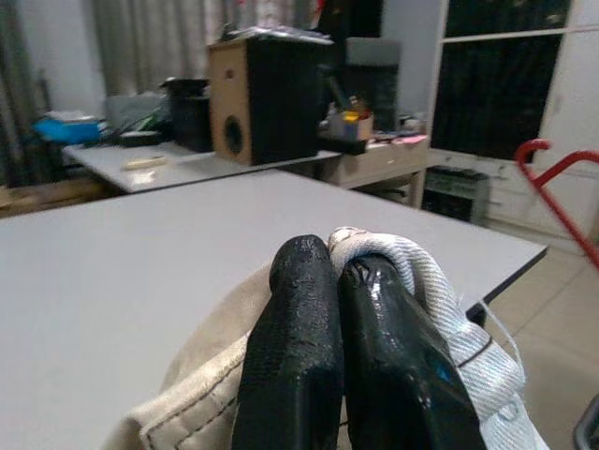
1. Compared with the surface at (137, 179), is the surface at (407, 299) closer to the camera? Reply YES or NO.
YES
2. Need depth of the surface at (455, 307) from the camera.
Roughly 0.087 m.
3. Tell me the distance from the viewpoint to the surface at (293, 263).
The depth is 0.080 m.
4. distance camera the surface at (375, 284)
I'd say 0.075 m.
5. How far off is the surface at (484, 407) from whoever took this picture?
Around 0.084 m.
6. what is distance of the surface at (501, 433) to the camera
0.086 m or so.
